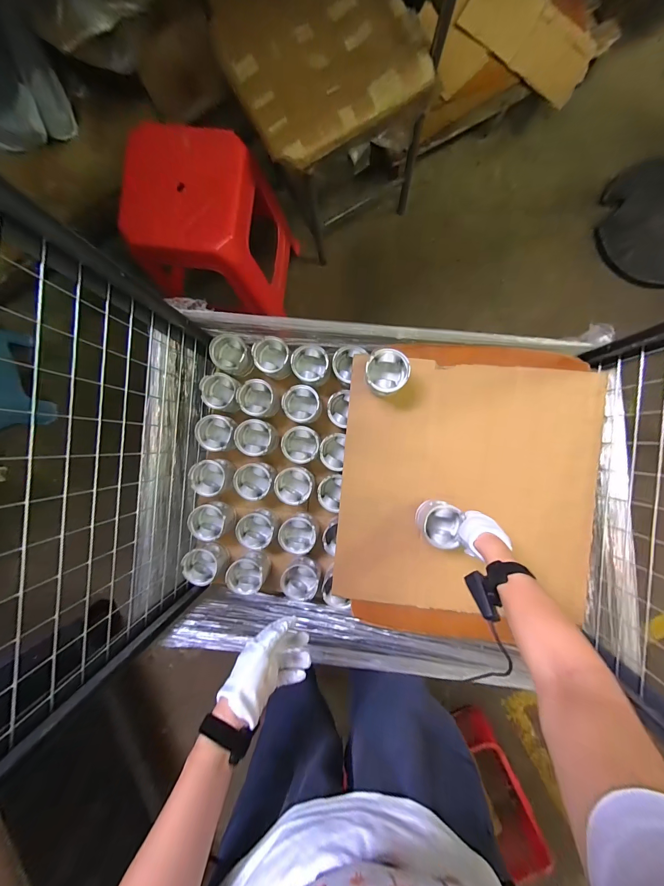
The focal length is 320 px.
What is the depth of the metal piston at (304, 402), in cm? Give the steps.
Opposite edges: (281, 404), (321, 404)
Real size ≈ 10.5 cm
Size in pixels = 321 - 281 = 40 px
Depth = focal length × real size / size in pixels = 320 × 10.5 / 40 = 84.0 cm
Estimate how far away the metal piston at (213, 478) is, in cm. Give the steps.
Opposite edges: (188, 477), (232, 477)
Real size ≈ 11.5 cm
Size in pixels = 232 - 188 = 44 px
Depth = focal length × real size / size in pixels = 320 × 11.5 / 44 = 83.6 cm
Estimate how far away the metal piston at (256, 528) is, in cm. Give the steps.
Opposite edges: (234, 530), (276, 530)
Real size ≈ 10.8 cm
Size in pixels = 276 - 234 = 42 px
Depth = focal length × real size / size in pixels = 320 × 10.8 / 42 = 82.3 cm
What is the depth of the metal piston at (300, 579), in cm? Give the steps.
Opposite edges: (300, 557), (300, 602)
Real size ≈ 11.4 cm
Size in pixels = 602 - 557 = 45 px
Depth = focal length × real size / size in pixels = 320 × 11.4 / 45 = 81.1 cm
